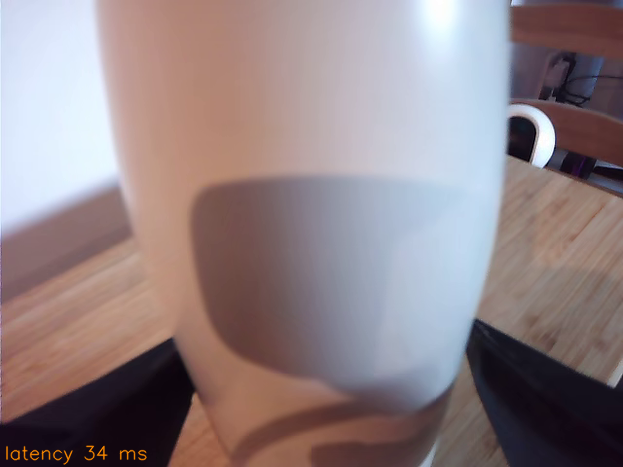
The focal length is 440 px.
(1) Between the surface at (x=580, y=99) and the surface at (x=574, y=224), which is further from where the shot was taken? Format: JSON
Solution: {"estimate": "surface at (x=580, y=99)"}
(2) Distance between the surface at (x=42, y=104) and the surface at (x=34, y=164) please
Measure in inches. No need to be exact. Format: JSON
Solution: {"estimate_in": 2}
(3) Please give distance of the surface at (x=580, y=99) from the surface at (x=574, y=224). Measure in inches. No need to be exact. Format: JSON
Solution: {"estimate_in": 48}
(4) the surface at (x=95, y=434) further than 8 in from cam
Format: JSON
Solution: {"estimate": false}
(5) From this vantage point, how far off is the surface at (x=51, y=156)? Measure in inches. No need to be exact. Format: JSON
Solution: {"estimate_in": 14}
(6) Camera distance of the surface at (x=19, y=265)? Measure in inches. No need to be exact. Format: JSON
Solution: {"estimate_in": 15}
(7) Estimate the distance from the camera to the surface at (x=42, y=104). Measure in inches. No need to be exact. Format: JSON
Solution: {"estimate_in": 14}
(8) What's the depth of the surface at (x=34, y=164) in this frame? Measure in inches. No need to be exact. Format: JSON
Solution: {"estimate_in": 14}
